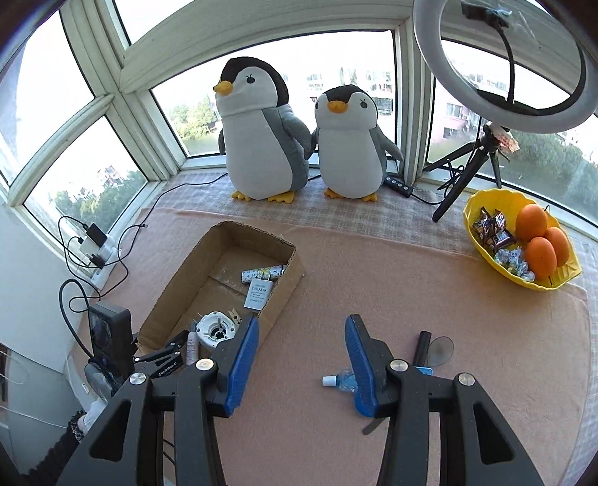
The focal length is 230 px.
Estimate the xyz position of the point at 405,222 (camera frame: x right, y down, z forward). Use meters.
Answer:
(0.189, -0.039, 0.388)

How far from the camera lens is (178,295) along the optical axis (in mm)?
350

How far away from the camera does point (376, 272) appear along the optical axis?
34.1 centimetres

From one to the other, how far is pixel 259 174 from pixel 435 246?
13.75 inches

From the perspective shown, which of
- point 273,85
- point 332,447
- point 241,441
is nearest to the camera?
point 332,447

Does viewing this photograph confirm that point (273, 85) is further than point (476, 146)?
Yes

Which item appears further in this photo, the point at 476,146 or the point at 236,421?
the point at 476,146

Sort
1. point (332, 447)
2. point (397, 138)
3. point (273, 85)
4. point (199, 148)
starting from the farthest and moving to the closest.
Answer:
point (199, 148) → point (397, 138) → point (273, 85) → point (332, 447)

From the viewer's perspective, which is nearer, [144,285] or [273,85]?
[273,85]

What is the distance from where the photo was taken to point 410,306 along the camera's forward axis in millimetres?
297

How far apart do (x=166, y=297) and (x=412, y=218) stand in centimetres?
44.5

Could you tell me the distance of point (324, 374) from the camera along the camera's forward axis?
0.884 feet

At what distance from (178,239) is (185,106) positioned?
1.234ft

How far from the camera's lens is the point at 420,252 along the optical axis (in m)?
0.344

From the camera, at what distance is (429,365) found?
0.787 feet

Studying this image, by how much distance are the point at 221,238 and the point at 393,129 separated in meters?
0.395

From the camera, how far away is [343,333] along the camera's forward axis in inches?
11.71

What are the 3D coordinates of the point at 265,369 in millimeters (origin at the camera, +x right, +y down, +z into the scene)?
(-46, 173, 287)

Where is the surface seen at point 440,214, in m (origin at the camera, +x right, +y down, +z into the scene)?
(0.251, -0.055, 0.363)

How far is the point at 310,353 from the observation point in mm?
291

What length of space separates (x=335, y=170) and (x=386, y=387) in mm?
381

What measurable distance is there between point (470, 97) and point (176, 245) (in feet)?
1.950

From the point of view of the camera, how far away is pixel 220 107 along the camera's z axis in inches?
14.09
